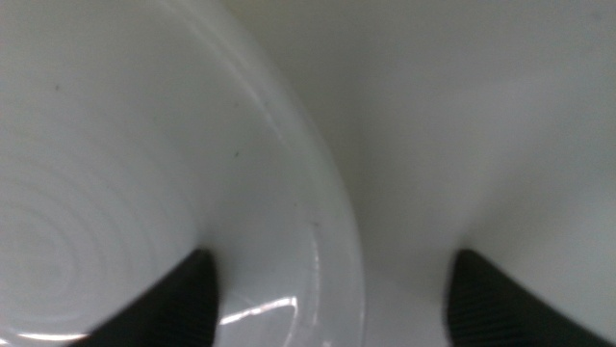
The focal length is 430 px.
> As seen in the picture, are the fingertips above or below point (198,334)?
above
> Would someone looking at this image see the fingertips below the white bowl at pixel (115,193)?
yes
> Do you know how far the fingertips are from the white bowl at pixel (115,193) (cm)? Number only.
6.2
